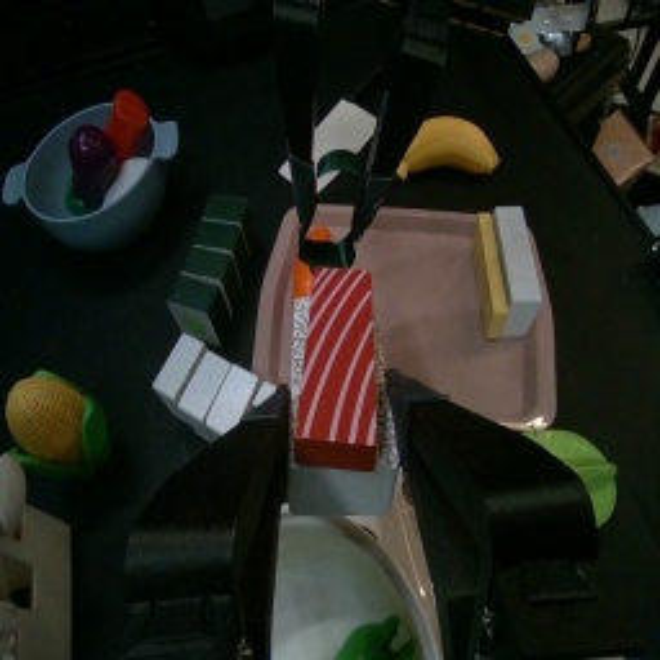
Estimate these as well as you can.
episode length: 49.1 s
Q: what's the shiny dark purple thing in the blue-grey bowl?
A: it looks like a toy eggplant.
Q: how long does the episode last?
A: 49.1 s
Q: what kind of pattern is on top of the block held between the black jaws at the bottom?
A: white diagonal stripes
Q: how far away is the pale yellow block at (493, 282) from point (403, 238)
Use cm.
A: 9.5 cm
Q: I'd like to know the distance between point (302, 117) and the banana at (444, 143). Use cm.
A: 29.4 cm
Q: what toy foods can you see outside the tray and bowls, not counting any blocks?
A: a banana and a corn cob
